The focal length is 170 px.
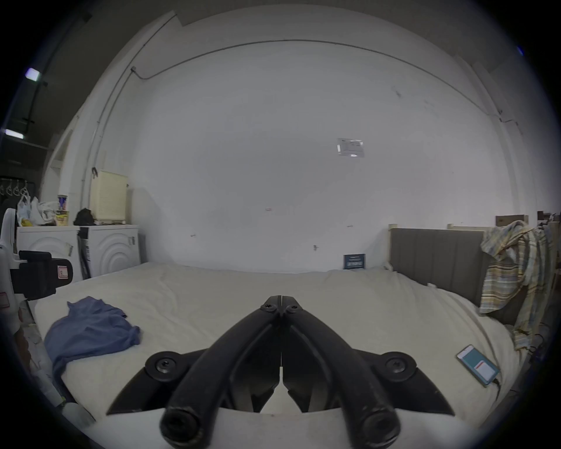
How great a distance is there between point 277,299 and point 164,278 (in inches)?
40.74

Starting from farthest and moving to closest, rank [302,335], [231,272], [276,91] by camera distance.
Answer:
[276,91] → [231,272] → [302,335]

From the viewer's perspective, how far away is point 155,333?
344 mm

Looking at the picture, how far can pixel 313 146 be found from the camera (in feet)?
3.896

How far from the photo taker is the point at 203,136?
4.111 feet

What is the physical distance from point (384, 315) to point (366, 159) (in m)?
1.143

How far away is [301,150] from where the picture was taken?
1194 millimetres

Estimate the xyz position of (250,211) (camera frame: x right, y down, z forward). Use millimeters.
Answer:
(-220, -98, 1218)

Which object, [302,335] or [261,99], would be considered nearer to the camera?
[302,335]

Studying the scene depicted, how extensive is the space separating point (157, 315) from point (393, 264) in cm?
135.7

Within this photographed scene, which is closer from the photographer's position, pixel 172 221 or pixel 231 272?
pixel 231 272

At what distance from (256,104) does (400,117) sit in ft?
4.549

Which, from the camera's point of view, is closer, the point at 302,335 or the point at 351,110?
the point at 302,335

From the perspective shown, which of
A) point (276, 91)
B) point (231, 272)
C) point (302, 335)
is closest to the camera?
point (302, 335)

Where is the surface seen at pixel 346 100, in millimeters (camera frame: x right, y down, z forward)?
(595, -1121, 1158)

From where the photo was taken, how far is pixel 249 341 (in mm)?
61

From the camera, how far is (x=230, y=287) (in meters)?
0.819

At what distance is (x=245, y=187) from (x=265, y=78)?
1.152 meters

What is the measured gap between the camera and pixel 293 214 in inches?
47.10

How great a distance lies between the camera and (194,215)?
1252mm

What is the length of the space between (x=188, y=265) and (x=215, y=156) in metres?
0.941

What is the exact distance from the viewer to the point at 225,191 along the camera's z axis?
4.049 feet

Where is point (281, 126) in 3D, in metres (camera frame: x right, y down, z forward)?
(0.009, -0.800, 1.204)
